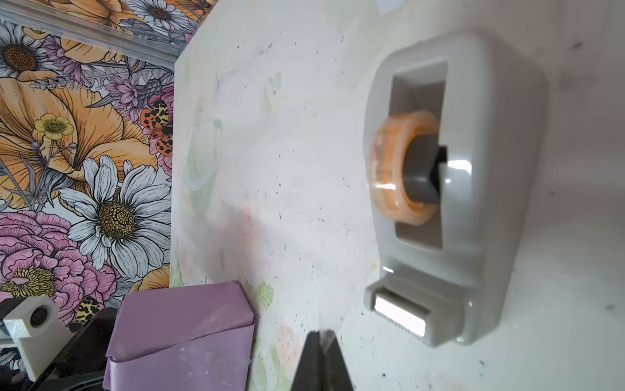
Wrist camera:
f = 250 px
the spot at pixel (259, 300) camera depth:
30.5 cm
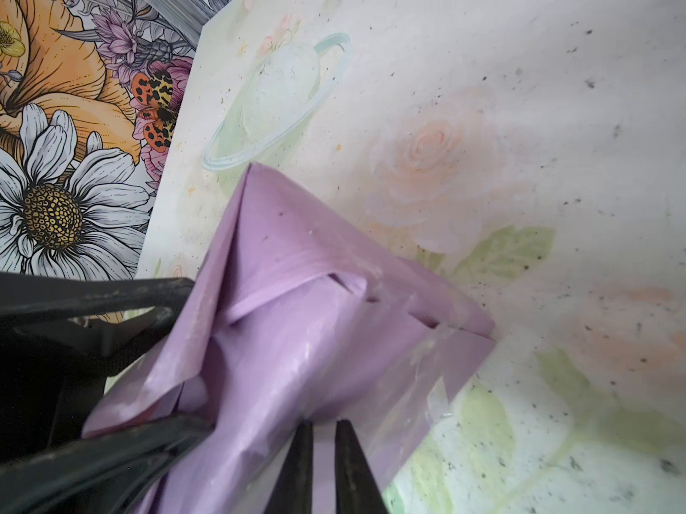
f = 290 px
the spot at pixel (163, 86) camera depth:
59.6 cm
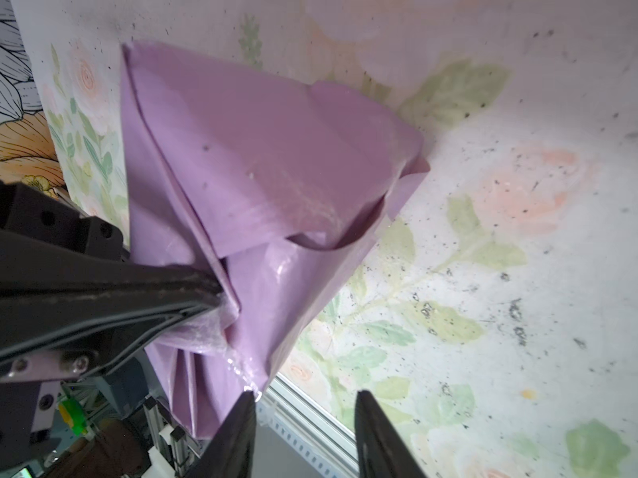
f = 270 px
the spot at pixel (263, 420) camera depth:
39.9 cm
